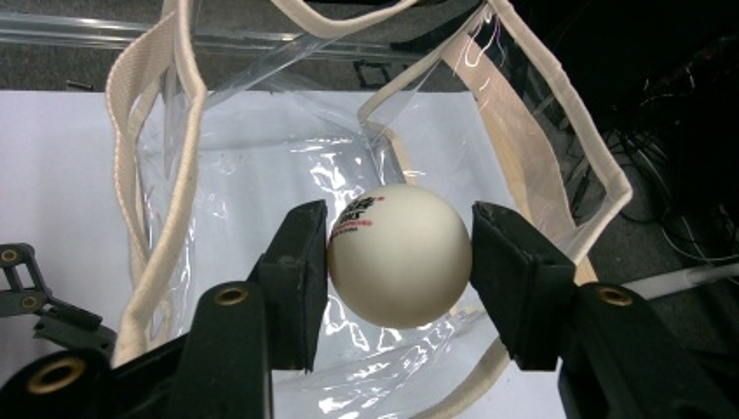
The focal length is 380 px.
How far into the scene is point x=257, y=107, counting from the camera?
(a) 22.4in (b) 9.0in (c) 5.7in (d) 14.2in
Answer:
d
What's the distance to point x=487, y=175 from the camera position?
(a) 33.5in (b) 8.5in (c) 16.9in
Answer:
c
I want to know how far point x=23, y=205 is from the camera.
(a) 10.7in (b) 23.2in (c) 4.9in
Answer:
a
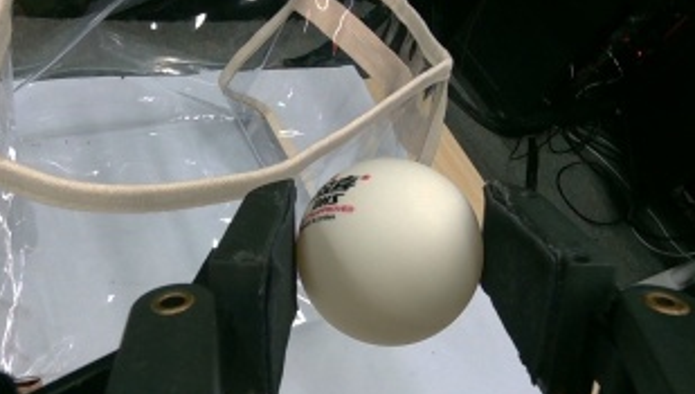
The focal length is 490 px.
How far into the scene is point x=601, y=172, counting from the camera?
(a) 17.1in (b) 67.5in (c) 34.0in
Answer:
b
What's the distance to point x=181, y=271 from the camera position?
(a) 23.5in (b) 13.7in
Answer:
b
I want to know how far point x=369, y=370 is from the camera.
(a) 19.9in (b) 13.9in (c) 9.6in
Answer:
b
